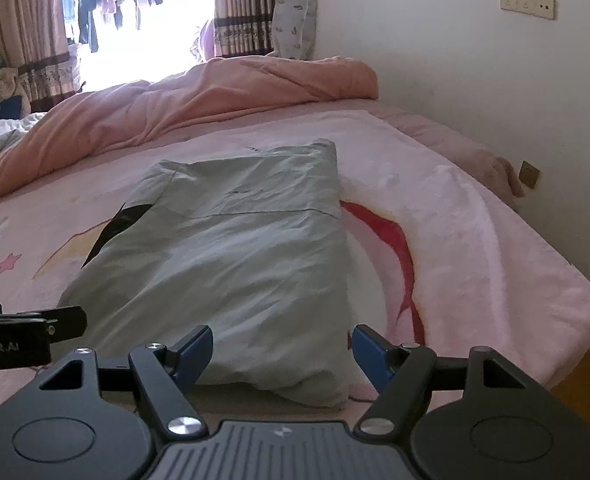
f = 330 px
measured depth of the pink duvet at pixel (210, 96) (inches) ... 32.3
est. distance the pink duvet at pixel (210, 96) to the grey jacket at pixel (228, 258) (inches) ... 27.9
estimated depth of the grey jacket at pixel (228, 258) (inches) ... 10.6
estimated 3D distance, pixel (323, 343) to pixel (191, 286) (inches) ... 4.5
